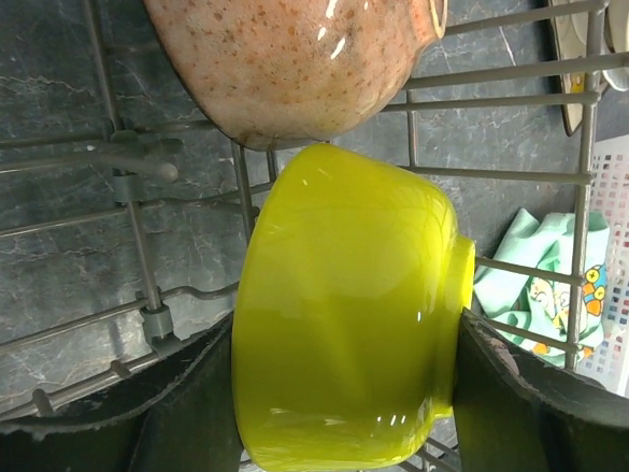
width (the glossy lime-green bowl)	57 mm.
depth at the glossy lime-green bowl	115 mm.
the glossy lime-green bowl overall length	87 mm.
